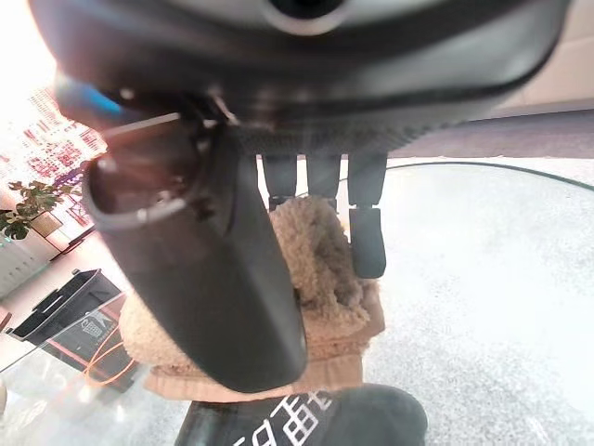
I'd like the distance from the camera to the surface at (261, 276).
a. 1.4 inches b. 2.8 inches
b. 2.8 inches
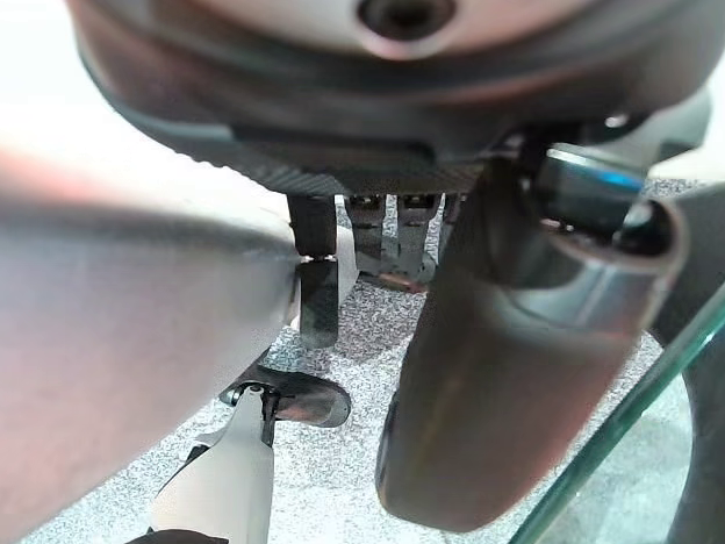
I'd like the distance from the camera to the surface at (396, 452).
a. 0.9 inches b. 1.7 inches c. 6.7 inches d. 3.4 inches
d. 3.4 inches
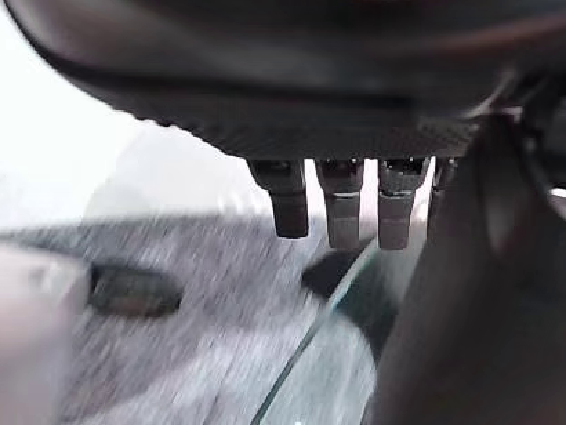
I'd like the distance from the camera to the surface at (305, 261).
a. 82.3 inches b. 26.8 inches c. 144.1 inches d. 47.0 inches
b. 26.8 inches
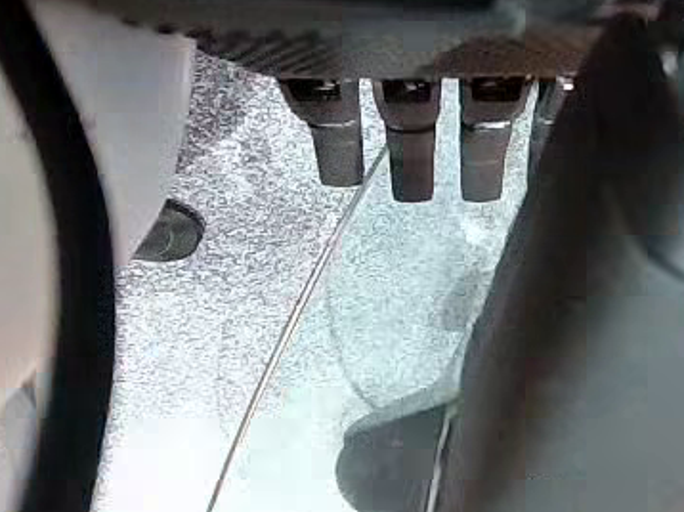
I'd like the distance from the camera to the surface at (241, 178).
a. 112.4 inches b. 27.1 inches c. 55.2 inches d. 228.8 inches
b. 27.1 inches
